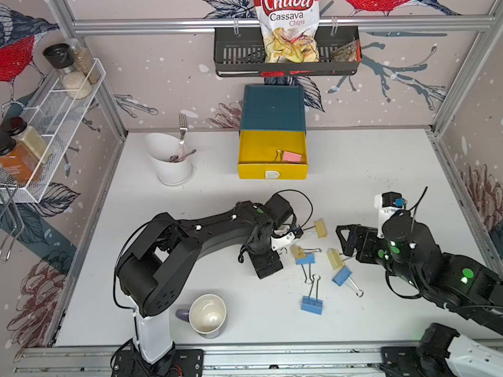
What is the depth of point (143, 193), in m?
1.077
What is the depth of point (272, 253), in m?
0.818
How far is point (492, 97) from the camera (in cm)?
97.2
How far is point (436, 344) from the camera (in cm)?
65.6
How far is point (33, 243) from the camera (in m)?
0.820
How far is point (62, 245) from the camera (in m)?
0.922
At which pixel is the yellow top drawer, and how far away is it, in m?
(261, 152), 0.949 m
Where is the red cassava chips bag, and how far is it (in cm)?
(287, 1), 81.9 cm
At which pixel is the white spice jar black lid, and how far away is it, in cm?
(60, 56), 78.6 cm
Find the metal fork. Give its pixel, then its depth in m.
(183, 120), 1.043 m
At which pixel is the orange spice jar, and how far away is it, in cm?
(21, 163), 65.3 cm
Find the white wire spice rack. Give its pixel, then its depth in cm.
(59, 113), 84.2 cm
